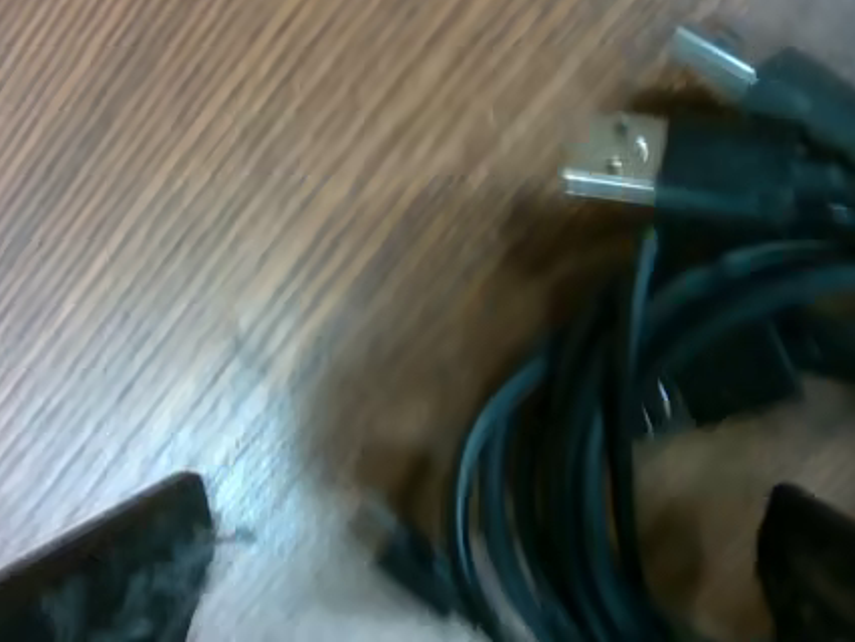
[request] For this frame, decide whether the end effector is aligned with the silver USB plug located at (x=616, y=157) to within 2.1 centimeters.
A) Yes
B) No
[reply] B) No
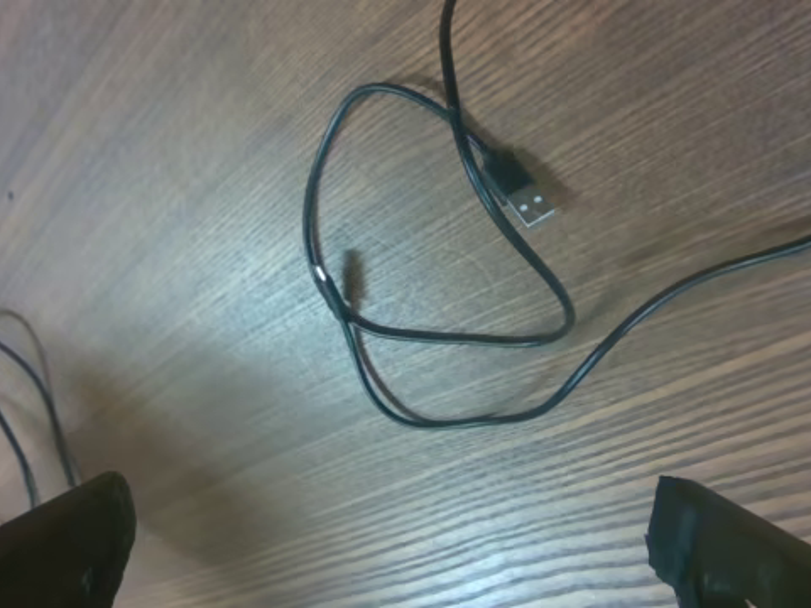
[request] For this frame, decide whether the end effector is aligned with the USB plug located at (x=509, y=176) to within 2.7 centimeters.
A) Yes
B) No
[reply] B) No
